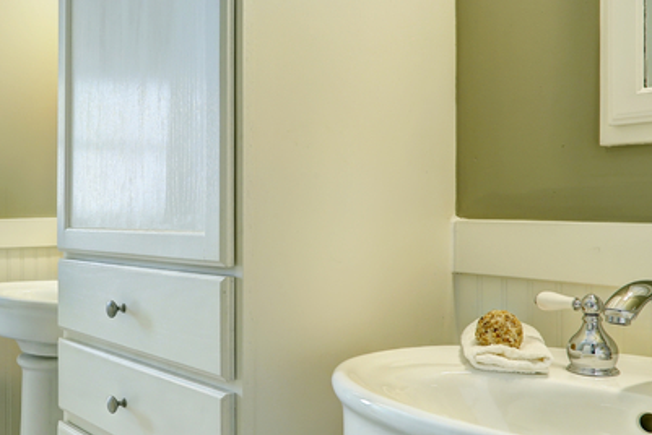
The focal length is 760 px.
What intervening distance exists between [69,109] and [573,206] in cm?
93

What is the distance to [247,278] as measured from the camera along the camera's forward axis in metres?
1.05

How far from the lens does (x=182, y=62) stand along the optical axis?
3.74 feet

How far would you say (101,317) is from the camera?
4.36 ft

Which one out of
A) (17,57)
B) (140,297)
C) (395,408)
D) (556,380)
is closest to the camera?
(395,408)

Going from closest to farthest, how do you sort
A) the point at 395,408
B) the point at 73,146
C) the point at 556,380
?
1. the point at 395,408
2. the point at 556,380
3. the point at 73,146

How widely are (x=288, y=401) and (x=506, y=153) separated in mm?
551

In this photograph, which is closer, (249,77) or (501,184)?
(249,77)

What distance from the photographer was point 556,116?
127 centimetres

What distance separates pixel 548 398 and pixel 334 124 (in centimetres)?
47

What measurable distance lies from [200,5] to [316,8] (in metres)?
0.17

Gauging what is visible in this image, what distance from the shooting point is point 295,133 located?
111cm

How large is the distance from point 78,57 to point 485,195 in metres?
0.80

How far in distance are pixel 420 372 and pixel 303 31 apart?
19.9 inches

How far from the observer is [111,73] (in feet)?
4.35

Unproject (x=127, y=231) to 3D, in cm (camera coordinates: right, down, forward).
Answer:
(-34, 2, 127)

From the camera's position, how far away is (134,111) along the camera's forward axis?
126 centimetres

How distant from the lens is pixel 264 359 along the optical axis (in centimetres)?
107

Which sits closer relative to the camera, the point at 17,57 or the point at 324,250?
the point at 324,250

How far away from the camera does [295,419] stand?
1109 millimetres

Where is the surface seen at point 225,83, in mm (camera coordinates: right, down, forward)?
(-144, -186, 1045)

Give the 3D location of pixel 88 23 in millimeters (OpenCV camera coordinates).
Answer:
(-457, -373, 1399)

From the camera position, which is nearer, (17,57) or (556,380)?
(556,380)
